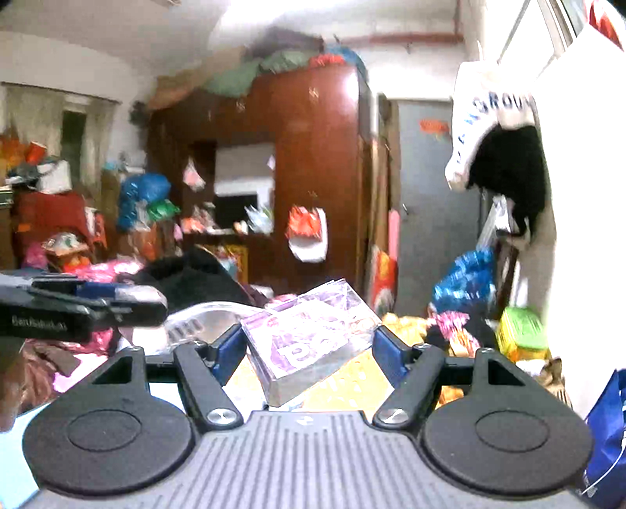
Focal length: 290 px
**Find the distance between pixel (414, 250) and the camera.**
Somewhere near 8.3 feet.

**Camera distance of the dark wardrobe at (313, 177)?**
Somewhere near 8.1 feet.

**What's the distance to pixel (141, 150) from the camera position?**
About 10.7 feet.

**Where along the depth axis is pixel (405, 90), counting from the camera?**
It's about 8.2 feet away.

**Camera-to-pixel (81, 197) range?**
It's 8.3 feet away.

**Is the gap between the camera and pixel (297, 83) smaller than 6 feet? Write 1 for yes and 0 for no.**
0

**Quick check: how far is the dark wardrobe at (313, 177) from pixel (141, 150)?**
Best guess: 8.3 feet.

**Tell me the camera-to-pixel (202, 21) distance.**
Roughly 7.5 feet.

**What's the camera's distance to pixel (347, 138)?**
It's about 7.5 feet away.

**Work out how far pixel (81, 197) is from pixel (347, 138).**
Best guess: 9.6 feet.

